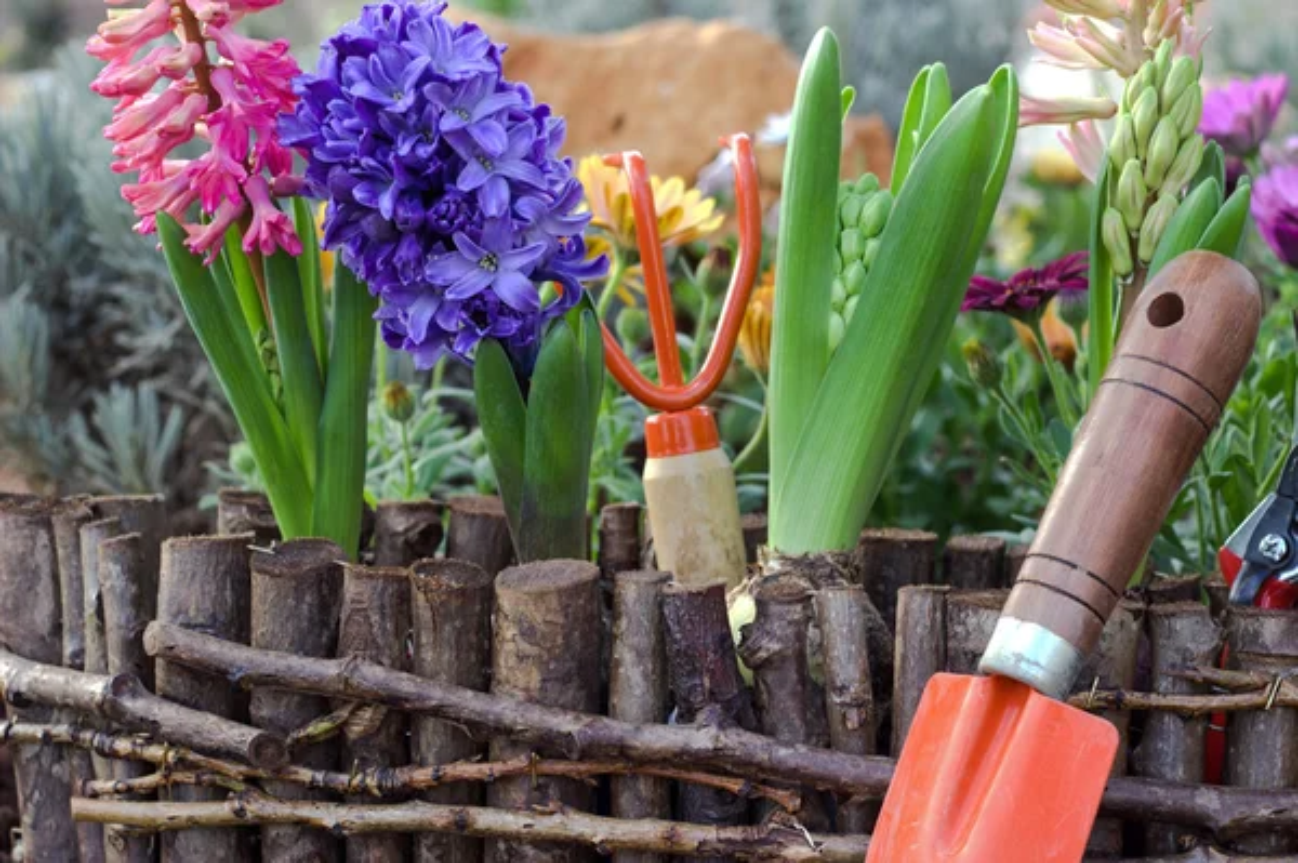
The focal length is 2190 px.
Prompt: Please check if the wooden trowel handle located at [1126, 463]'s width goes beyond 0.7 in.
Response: Yes

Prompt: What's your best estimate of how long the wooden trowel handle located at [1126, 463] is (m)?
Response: Roughly 0.131 m at its longest.

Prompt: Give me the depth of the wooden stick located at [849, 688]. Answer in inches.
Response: It's roughly 26.4 in from the lens.

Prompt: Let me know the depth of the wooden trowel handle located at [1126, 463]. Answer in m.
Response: Depth: 0.613 m.

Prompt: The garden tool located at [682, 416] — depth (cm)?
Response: The camera is 73.6 cm from the garden tool located at [682, 416].

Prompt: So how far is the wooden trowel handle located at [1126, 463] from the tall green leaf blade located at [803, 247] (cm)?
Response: About 15.2 cm, straight-line.

